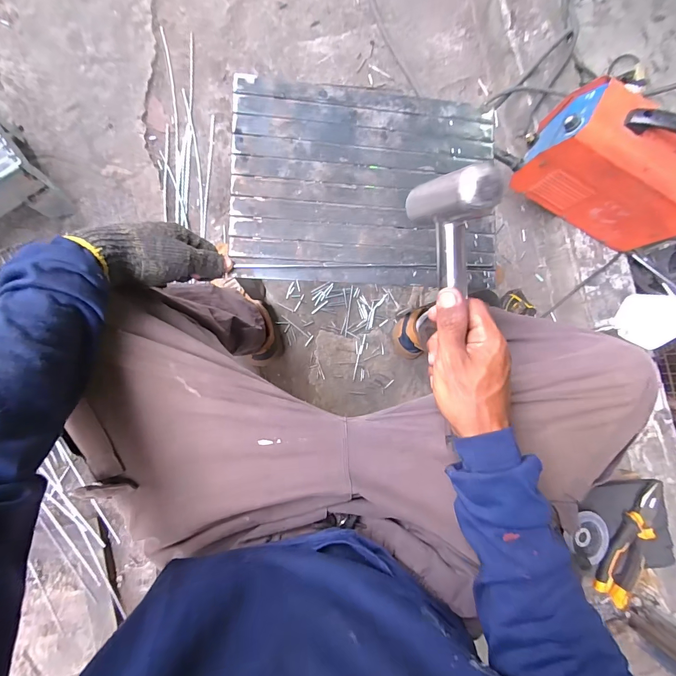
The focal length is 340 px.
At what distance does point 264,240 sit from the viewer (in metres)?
0.418

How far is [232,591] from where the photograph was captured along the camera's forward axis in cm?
25.4

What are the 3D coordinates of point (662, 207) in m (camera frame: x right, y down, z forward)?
(0.606, -0.244, 0.637)

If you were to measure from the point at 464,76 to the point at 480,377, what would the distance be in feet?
3.124

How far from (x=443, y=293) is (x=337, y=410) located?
0.563 meters

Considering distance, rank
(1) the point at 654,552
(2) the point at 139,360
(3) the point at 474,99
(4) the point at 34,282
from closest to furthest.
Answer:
(4) the point at 34,282 → (2) the point at 139,360 → (1) the point at 654,552 → (3) the point at 474,99

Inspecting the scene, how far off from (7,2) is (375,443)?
1.239 meters

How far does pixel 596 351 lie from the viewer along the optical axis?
1.286 feet

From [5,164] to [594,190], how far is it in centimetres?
110.9

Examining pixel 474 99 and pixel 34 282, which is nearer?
pixel 34 282

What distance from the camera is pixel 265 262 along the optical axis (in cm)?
41.7

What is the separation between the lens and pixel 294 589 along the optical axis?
27.5 centimetres

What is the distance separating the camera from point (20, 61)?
2.524 ft

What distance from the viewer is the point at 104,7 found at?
2.605ft

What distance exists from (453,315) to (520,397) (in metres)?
0.169

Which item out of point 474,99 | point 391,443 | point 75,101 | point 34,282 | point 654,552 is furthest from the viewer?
point 474,99

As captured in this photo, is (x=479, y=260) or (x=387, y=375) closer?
(x=479, y=260)

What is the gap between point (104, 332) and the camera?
1.035ft

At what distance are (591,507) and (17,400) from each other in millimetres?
736

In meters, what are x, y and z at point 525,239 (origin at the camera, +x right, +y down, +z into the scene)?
(0.493, -0.261, 0.898)

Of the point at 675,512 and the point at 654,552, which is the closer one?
the point at 654,552

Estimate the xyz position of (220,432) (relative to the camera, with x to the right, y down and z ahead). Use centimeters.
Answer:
(-11.7, 9.4, 34.0)

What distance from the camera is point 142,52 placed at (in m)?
0.797
